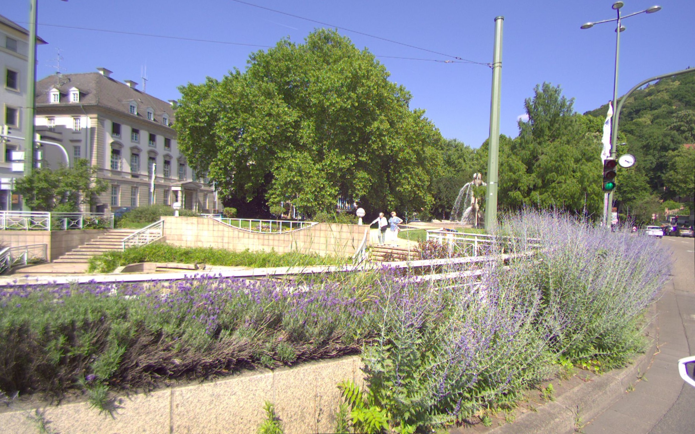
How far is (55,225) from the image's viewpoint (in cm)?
1827

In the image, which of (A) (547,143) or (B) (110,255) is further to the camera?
(A) (547,143)

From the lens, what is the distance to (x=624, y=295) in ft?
14.4

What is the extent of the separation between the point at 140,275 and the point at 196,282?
5140mm

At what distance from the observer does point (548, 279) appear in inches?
139

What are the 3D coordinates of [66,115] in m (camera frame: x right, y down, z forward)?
(-37.59, -13.25, 47.13)

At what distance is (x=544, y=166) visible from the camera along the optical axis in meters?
36.8

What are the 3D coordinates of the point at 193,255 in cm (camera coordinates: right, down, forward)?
(-785, 173, 1788)

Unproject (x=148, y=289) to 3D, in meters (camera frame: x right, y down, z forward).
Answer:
(-9.91, 3.33, 17.55)

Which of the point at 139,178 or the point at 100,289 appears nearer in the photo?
the point at 100,289

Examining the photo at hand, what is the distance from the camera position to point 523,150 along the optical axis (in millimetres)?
40035

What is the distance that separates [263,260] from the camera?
16893 mm

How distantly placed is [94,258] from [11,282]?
303 cm

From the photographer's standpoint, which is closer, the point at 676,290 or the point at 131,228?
the point at 676,290

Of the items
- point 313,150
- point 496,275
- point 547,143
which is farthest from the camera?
point 547,143

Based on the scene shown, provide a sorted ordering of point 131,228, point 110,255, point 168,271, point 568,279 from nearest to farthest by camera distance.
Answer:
1. point 568,279
2. point 110,255
3. point 168,271
4. point 131,228

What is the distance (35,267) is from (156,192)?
45.1m

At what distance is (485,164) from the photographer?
13072mm

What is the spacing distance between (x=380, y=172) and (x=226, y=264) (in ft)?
78.4

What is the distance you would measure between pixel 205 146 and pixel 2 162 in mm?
20917

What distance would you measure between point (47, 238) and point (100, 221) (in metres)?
3.11

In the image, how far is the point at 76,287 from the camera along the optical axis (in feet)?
46.8

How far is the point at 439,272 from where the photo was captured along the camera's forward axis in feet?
18.9
